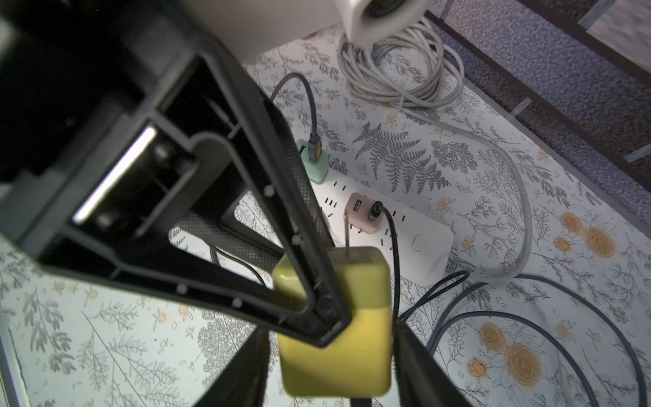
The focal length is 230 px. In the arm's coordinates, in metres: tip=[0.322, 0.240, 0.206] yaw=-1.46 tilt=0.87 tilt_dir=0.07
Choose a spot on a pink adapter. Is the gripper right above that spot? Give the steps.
Pink adapter: pixel (362, 215)
Spot straight below the gripper: (330, 335)
Offset right in the image ≈ 0.040 m
Offset up in the image ≈ 0.095 m
Image right, in the arm's axes = (cos(yaw), sin(yaw)) = (cos(-1.46), sin(-1.46)) = (0.111, -0.994)
Image up, in the arm's axes = (-sin(yaw), cos(yaw)) = (0.994, 0.111)
Move = offset right × image right + offset up × image up = 0.040 × (0.111, -0.994) + 0.095 × (0.994, 0.111) = (0.099, -0.029) m
Goal = tip + move = (0.322, 0.240) + (0.099, -0.029) = (0.421, 0.211) m
Length of the move = √(0.099² + (-0.029)²) = 0.103 m
Lined up (within 0.02 m)? 0.103 ≥ 0.02, so no
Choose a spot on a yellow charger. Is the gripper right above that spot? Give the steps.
Yellow charger: pixel (359, 282)
Spot straight below the gripper: (330, 335)
Offset right in the image ≈ 0.008 m
Offset up in the image ≈ 0.017 m
Image right, in the arm's axes = (cos(yaw), sin(yaw)) = (cos(-1.46), sin(-1.46)) = (0.111, -0.994)
Image up, in the arm's axes = (-sin(yaw), cos(yaw)) = (0.994, 0.111)
Move = offset right × image right + offset up × image up = 0.008 × (0.111, -0.994) + 0.017 × (0.994, 0.111) = (0.018, -0.006) m
Goal = tip + move = (0.322, 0.240) + (0.018, -0.006) = (0.340, 0.234) m
Length of the move = √(0.018² + (-0.006)²) = 0.019 m
Lined up (within 0.02 m)? 0.019 < 0.02, so yes
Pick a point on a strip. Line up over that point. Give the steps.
Strip: pixel (418, 229)
Spot straight below the gripper: (330, 335)
Offset right in the image ≈ 0.120 m
Offset up in the image ≈ 0.097 m
Image right, in the arm's axes = (cos(yaw), sin(yaw)) = (cos(-1.46), sin(-1.46)) = (0.111, -0.994)
Image up, in the arm's axes = (-sin(yaw), cos(yaw)) = (0.994, 0.111)
Move = offset right × image right + offset up × image up = 0.120 × (0.111, -0.994) + 0.097 × (0.994, 0.111) = (0.110, -0.109) m
Goal = tip + move = (0.322, 0.240) + (0.110, -0.109) = (0.432, 0.131) m
Length of the move = √(0.110² + (-0.109)²) = 0.155 m
Already lined up (within 0.02 m)? 0.155 ≥ 0.02, so no
